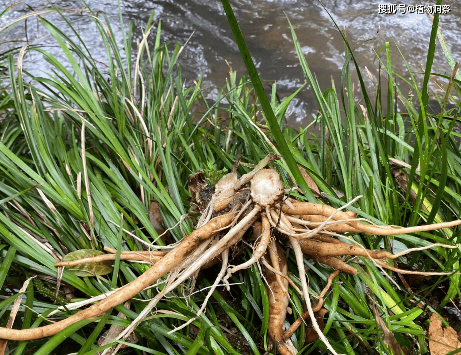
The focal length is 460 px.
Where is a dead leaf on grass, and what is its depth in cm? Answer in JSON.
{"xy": [155, 217], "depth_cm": 63.5}
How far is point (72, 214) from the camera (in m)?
0.595
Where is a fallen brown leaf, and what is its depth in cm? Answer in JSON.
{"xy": [309, 181], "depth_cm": 63.0}
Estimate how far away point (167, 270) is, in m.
0.504
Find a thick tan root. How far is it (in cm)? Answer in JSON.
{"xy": [339, 250], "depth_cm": 51.2}
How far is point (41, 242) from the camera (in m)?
0.572
